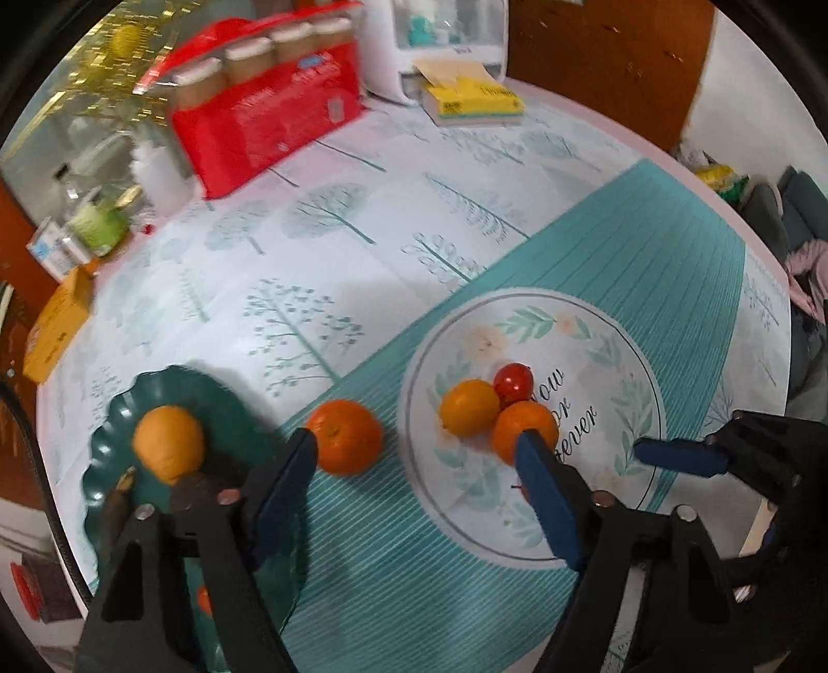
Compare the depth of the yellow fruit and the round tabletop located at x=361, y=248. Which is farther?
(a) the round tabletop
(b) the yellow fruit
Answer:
a
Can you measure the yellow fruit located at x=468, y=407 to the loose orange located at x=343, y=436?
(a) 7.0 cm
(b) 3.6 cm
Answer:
a
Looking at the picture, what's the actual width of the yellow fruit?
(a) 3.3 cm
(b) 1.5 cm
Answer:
a
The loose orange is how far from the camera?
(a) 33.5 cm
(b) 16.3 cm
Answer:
b
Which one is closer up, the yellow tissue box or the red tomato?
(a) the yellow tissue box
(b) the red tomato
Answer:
b
